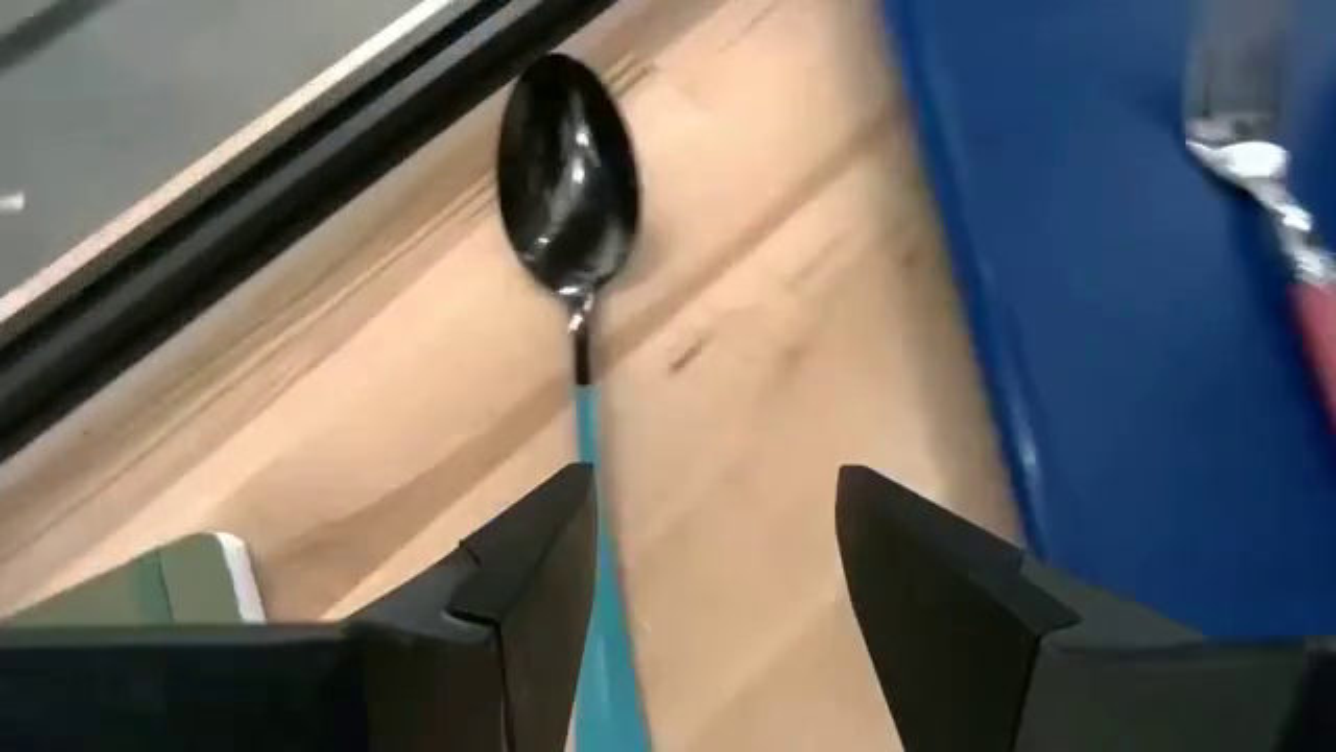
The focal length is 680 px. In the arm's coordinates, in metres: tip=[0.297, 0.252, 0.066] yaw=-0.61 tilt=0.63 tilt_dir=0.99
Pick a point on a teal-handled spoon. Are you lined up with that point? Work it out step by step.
Teal-handled spoon: pixel (568, 199)
Spot straight below the gripper: (718, 529)
Gap right in the image ≈ -0.041 m
Gap up in the image ≈ 0.091 m
Image right, in the arm's axes = (cos(yaw), sin(yaw)) = (cos(-0.61), sin(-0.61)) = (0.820, -0.573)
Image up, in the arm's axes = (-sin(yaw), cos(yaw)) = (0.573, 0.820)
Move = gap right × image right + gap up × image up = -0.041 × (0.820, -0.573) + 0.091 × (0.573, 0.820) = (0.019, 0.098) m
Goal = tip + move = (0.297, 0.252) + (0.019, 0.098) = (0.316, 0.350) m
Length of the move = √(0.019² + 0.098²) = 0.100 m
Lined up (within 0.02 m)? 0.100 ≥ 0.02, so no
